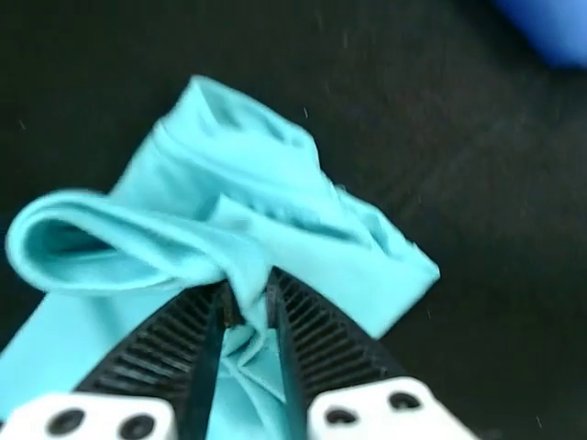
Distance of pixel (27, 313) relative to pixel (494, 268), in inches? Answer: About 7.9in apart.
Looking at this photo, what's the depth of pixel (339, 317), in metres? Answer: Roughly 0.104m.
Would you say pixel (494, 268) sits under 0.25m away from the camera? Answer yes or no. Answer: yes
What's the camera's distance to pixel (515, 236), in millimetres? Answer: I'd say 165mm.
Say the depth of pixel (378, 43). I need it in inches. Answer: That's 6.4in.
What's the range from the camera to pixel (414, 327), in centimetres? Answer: Around 17.1cm.
